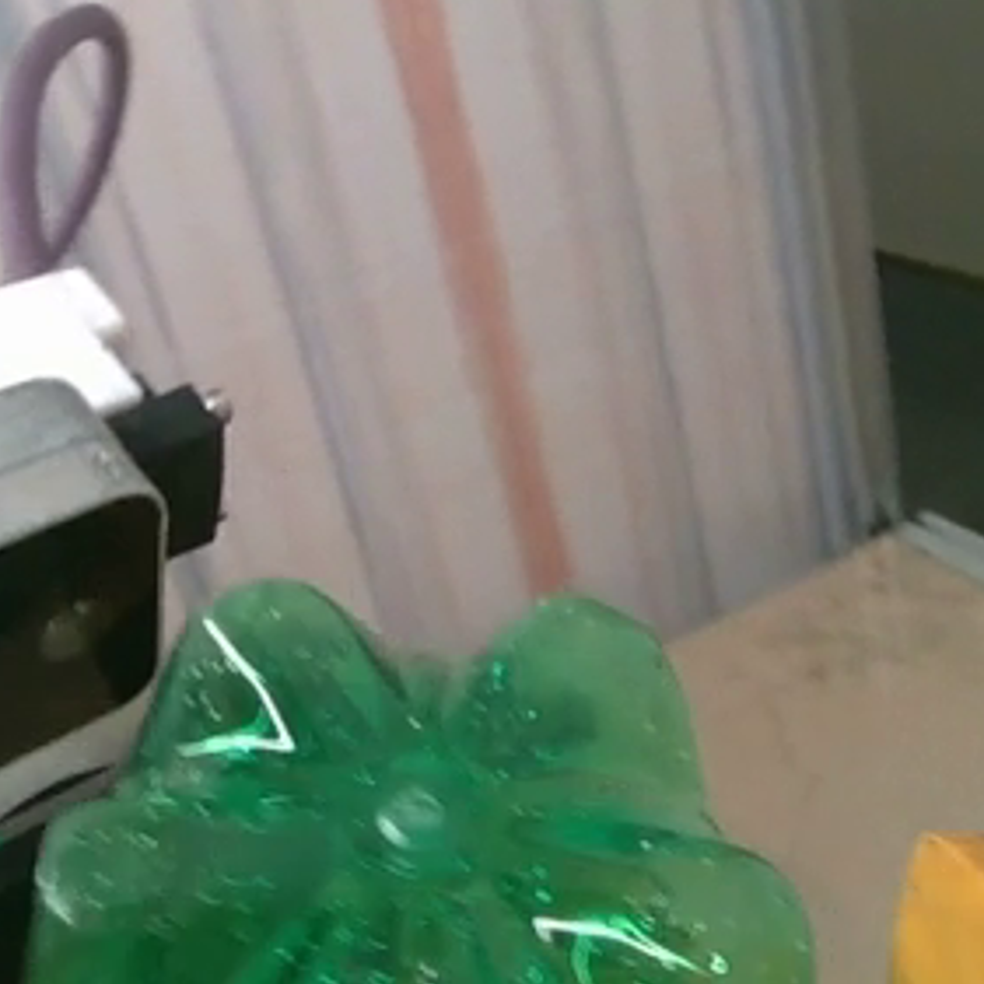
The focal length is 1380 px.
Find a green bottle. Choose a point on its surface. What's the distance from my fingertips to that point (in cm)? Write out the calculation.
Where the fingertips would meet: at (383, 898), depth ≈ 9.4 cm
Green bottle: at (407, 961), depth ≈ 9.2 cm
Ahead = object depth - fingertip depth = 9.2 - 9.4 = -0.2 cm
Right of the fingertips ≈ 0.2 cm
Down from the fingertips ≈ 0.4 cm
Straight-line distance = sqrt(ahead^2 + right^2 + down^2) = sqrt((-0.2)^2 + 0.2^2 + 0.4^2) = 0.5 cm
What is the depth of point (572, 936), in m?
0.092
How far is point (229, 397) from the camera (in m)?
0.819
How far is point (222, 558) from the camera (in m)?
0.847
